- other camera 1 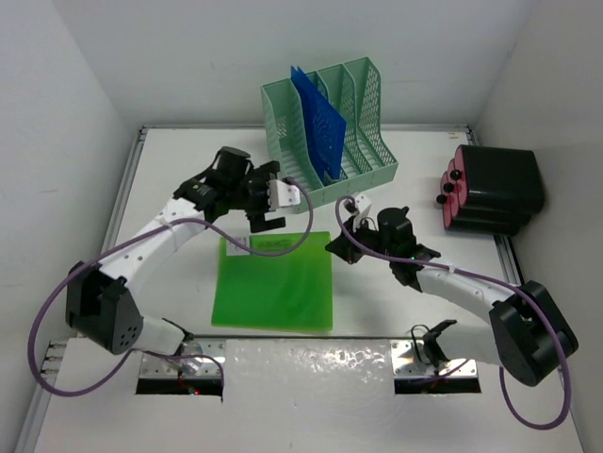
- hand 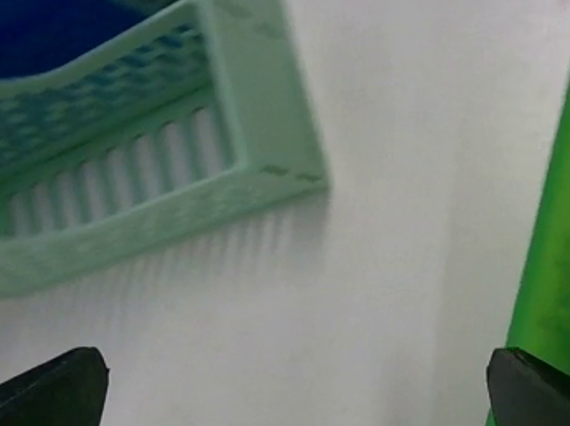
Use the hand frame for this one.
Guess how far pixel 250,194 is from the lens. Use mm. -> 328 millimetres
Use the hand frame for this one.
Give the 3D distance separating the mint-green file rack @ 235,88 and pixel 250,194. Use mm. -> 58 millimetres
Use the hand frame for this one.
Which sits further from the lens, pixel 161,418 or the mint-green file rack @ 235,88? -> Pixel 161,418
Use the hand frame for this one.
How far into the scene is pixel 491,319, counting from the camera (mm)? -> 311 millimetres
